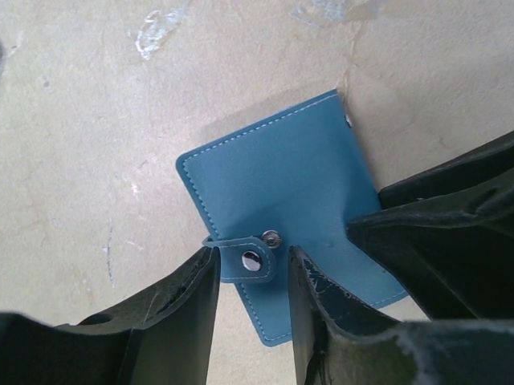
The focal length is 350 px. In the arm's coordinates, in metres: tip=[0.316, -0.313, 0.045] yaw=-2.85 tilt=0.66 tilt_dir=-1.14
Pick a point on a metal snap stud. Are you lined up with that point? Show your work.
Metal snap stud: at (252, 262)
Spot straight below the gripper: (255, 248)
Error right in the image ~ -0.001 m
Error up in the image ~ -0.007 m
Image right, in the arm's axes = (cos(yaw), sin(yaw)) = (cos(-2.85), sin(-2.85)) = (-0.958, -0.287)
Image up, in the arm's axes = (-sin(yaw), cos(yaw)) = (0.287, -0.958)
Move = error right * image right + error up * image up = -0.001 * (-0.958, -0.287) + (-0.007) * (0.287, -0.958) = (-0.001, 0.007) m
New position = tip + move = (0.316, -0.313) + (-0.001, 0.007) = (0.315, -0.306) m
Length of the move = sqrt((-0.001)**2 + 0.007**2) = 0.007 m
Lined up (within 0.02 m)? 0.007 < 0.02, so yes
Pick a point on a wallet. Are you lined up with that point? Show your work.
Wallet: at (279, 180)
Spot straight below the gripper: (255, 248)
Error right in the image ~ 0.010 m
Error up in the image ~ 0.030 m
Image right, in the arm's axes = (cos(yaw), sin(yaw)) = (cos(-2.85), sin(-2.85)) = (-0.958, -0.287)
Image up, in the arm's axes = (-sin(yaw), cos(yaw)) = (0.287, -0.958)
Move = error right * image right + error up * image up = 0.010 * (-0.958, -0.287) + 0.030 * (0.287, -0.958) = (-0.001, -0.032) m
New position = tip + move = (0.316, -0.313) + (-0.001, -0.032) = (0.315, -0.345) m
Length of the move = sqrt((-0.001)**2 + (-0.032)**2) = 0.032 m
Lined up (within 0.02 m)? 0.032 >= 0.02, so no
